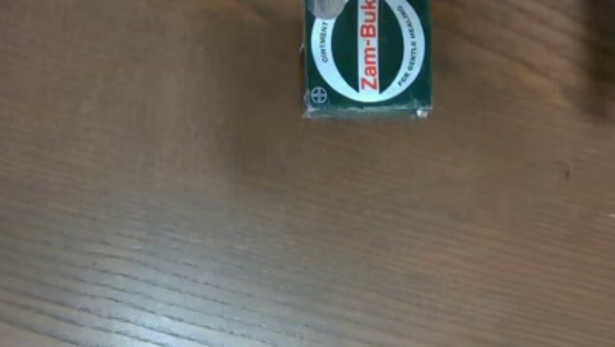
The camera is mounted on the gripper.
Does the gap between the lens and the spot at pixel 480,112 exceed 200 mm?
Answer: yes
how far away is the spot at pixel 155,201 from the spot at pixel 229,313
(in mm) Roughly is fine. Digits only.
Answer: 68
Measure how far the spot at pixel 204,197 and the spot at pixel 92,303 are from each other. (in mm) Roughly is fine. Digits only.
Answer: 76
